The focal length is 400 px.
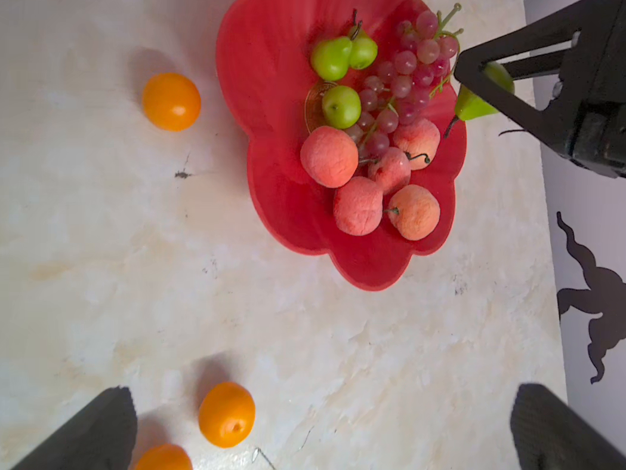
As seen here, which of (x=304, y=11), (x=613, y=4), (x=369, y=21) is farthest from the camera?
(x=369, y=21)

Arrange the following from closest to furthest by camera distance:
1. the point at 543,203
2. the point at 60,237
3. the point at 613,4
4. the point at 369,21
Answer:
the point at 613,4
the point at 60,237
the point at 369,21
the point at 543,203

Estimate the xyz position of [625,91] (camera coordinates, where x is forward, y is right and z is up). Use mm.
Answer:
(140, 116, 50)

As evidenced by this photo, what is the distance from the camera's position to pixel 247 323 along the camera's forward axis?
28.3 centimetres

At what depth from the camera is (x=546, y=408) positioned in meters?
0.087

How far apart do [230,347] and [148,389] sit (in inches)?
2.07

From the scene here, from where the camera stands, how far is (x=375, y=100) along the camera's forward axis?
0.335 metres

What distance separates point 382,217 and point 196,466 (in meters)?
0.209

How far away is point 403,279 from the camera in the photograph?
15.24 inches

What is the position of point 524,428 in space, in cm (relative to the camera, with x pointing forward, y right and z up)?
(9.5, 4.8, -4.0)

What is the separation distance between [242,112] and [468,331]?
0.355 meters

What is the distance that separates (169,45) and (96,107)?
6.0 centimetres

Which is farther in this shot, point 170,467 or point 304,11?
point 304,11

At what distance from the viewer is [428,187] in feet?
1.152

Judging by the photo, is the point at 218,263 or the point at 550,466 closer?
the point at 550,466

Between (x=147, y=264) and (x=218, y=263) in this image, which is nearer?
(x=147, y=264)

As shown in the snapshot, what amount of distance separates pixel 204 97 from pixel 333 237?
128mm

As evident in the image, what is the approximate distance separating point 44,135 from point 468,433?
460 millimetres

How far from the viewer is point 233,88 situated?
224 mm

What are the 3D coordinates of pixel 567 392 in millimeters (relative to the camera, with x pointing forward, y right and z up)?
(694, 426, -241)

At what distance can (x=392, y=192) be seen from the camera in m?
0.332

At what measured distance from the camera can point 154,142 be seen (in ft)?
0.792

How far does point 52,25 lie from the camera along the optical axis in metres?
0.207
